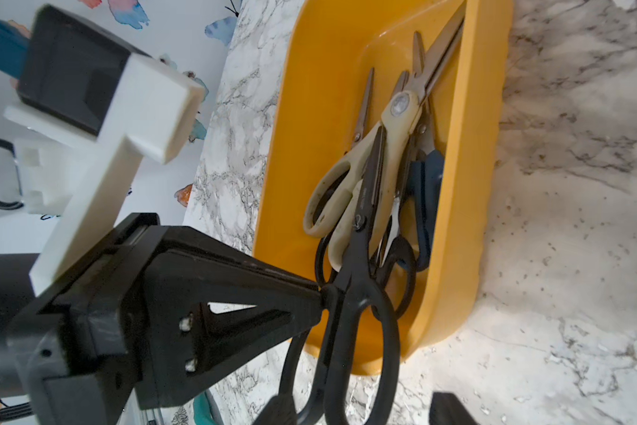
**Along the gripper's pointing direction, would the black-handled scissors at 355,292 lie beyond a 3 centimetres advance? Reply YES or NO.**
YES.

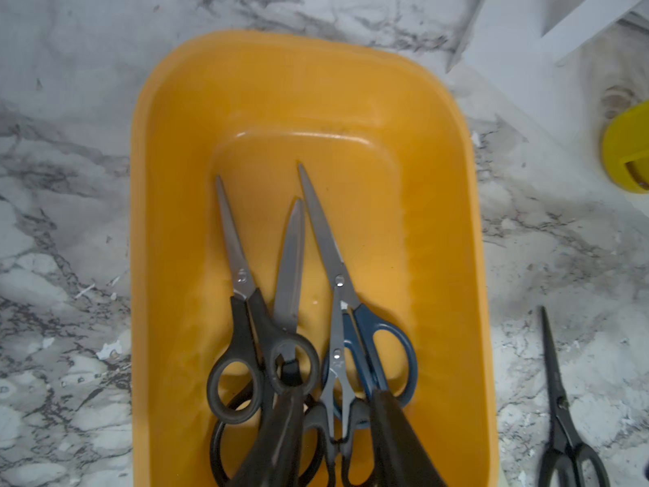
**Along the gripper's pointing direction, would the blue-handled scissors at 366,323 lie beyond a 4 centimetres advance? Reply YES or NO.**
YES.

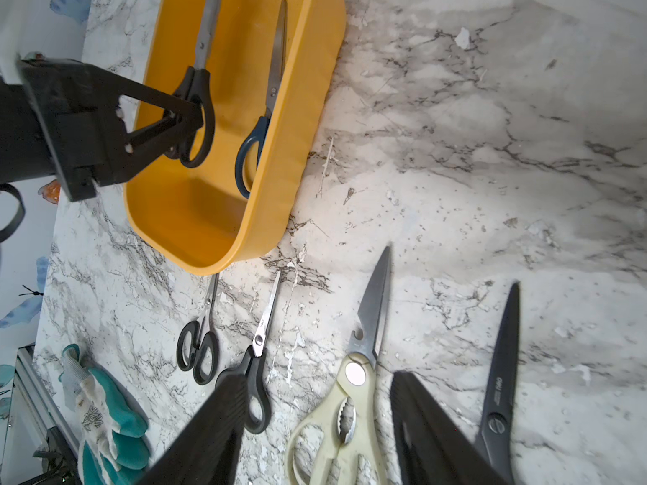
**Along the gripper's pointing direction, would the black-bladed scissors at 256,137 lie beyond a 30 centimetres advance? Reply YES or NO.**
NO.

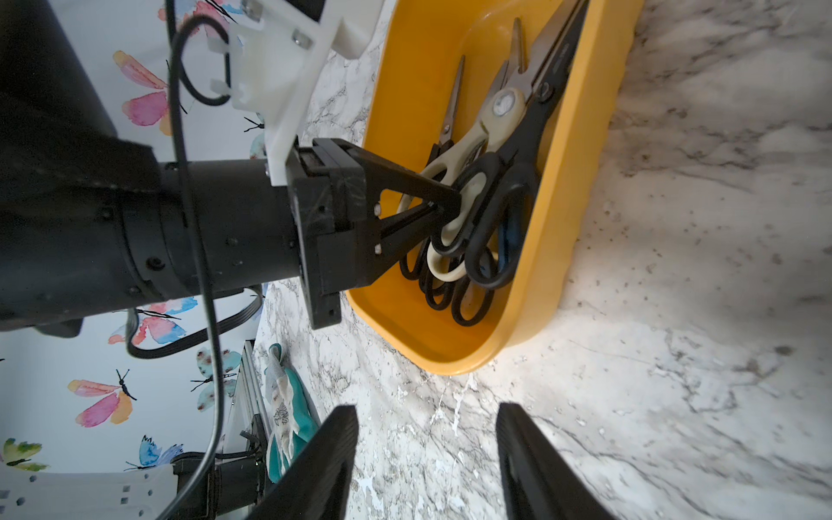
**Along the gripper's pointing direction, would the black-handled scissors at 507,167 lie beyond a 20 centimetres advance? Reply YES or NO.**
NO.

